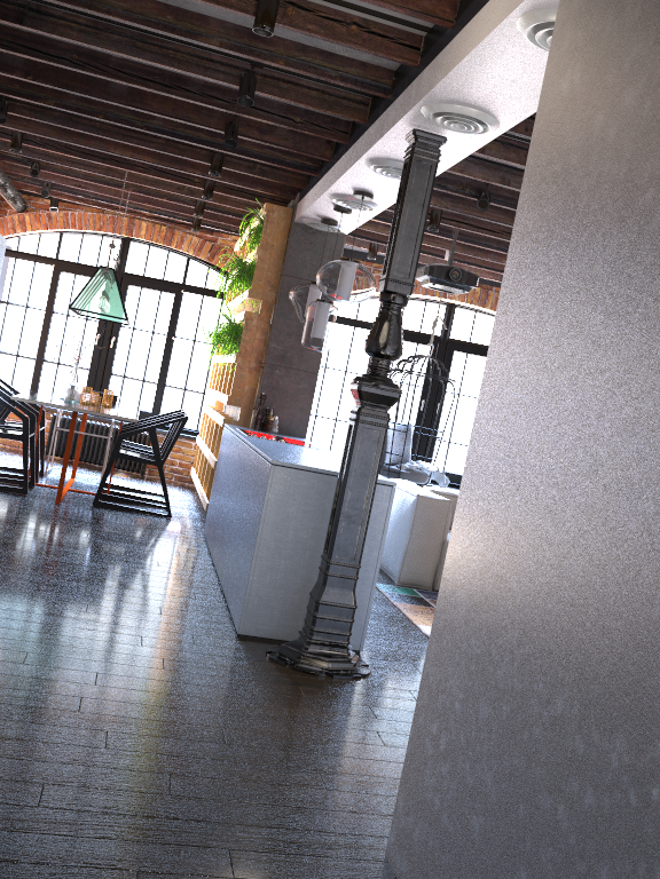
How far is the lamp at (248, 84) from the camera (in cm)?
501.0
